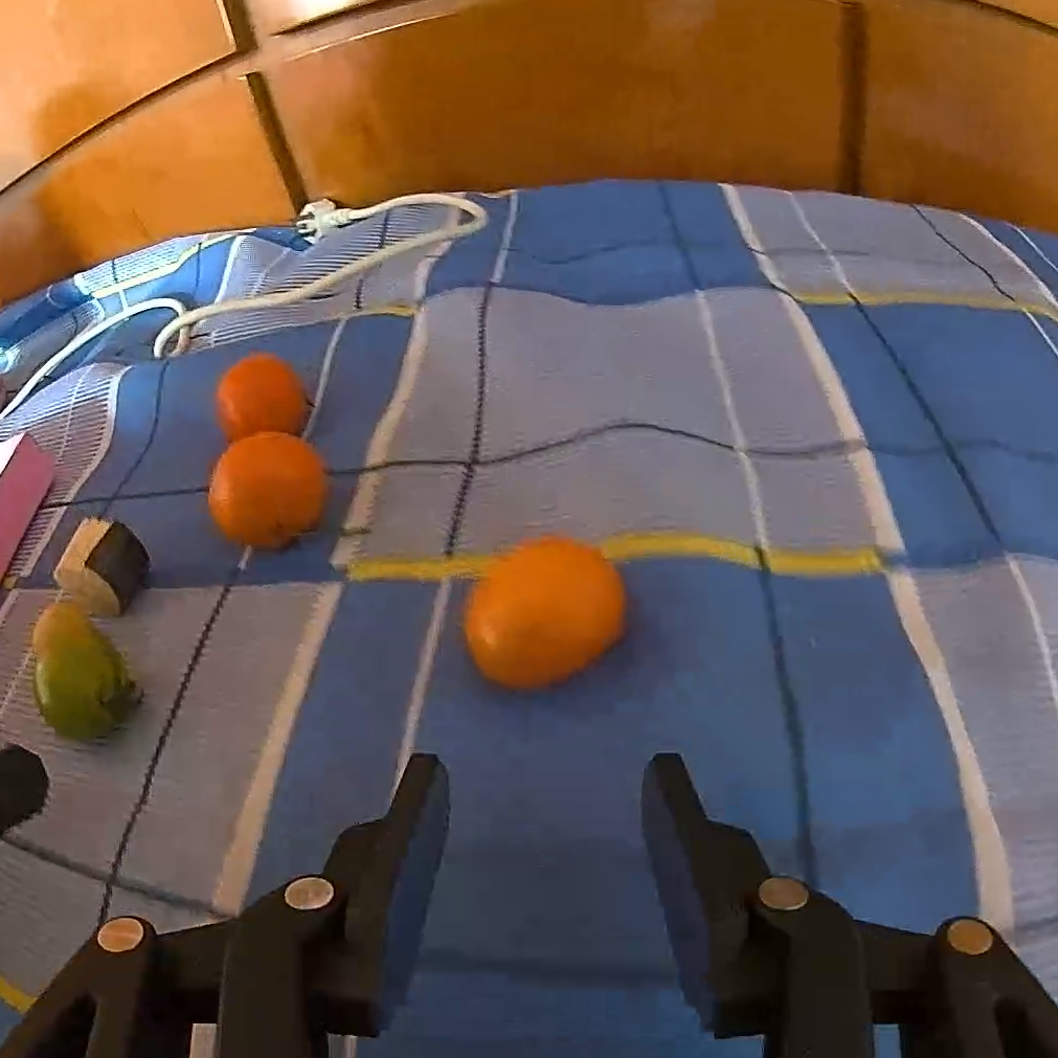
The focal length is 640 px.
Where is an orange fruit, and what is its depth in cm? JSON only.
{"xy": [548, 607], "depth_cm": 14.4}
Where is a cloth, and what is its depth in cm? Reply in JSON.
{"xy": [1008, 602], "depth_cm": 14.8}
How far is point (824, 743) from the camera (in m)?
0.136
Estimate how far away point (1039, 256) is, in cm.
27.0
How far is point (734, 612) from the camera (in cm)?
16.3
